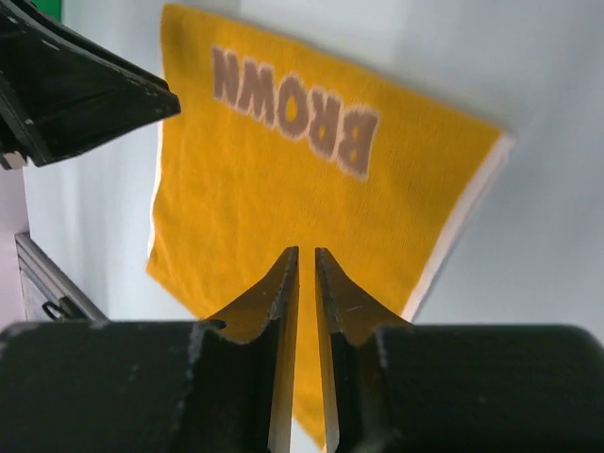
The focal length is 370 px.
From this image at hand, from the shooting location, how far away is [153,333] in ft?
0.124

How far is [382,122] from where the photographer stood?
0.206 meters

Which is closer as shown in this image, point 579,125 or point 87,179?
point 579,125

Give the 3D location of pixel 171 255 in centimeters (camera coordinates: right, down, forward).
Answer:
(-13.4, 3.7, 36.1)

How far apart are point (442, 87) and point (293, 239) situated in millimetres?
132

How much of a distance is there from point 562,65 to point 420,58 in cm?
6.7

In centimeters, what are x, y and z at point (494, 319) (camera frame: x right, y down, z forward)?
(9.9, 5.5, 19.7)

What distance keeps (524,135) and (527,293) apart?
0.078m

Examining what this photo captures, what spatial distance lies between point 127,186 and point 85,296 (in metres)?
0.251

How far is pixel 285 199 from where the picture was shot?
0.259 metres

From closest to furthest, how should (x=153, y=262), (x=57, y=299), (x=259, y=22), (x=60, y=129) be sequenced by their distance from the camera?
1. (x=60, y=129)
2. (x=259, y=22)
3. (x=153, y=262)
4. (x=57, y=299)

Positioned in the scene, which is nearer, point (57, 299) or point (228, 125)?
point (228, 125)

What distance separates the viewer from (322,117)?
0.230 meters

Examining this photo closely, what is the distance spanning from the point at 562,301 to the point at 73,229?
1.854 ft

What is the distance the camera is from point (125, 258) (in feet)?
1.417

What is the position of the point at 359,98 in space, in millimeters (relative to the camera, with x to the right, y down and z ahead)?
(29, -68, 214)

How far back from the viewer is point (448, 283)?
0.209 metres

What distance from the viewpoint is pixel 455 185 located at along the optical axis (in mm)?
193

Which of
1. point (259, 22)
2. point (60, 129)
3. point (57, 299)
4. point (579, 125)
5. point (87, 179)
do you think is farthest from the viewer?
point (57, 299)

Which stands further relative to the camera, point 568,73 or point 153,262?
point 153,262

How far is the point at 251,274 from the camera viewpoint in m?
0.293

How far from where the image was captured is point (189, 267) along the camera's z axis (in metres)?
0.345

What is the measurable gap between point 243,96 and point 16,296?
27.93 inches
